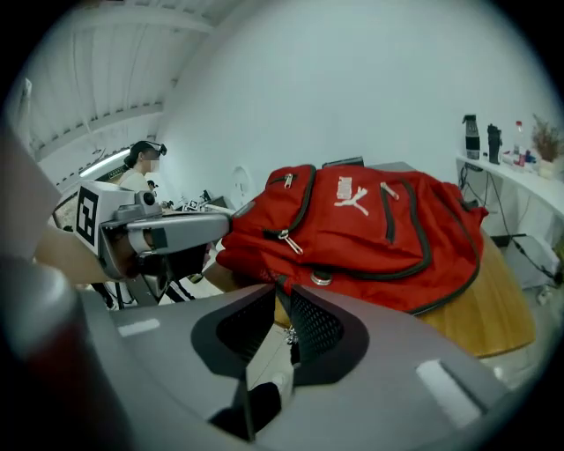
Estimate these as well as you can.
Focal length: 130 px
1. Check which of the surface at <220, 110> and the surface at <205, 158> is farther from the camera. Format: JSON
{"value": "surface at <205, 158>"}
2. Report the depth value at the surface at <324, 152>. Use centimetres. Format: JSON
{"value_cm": 86.5}
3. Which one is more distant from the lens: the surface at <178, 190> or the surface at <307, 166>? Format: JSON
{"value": "surface at <178, 190>"}
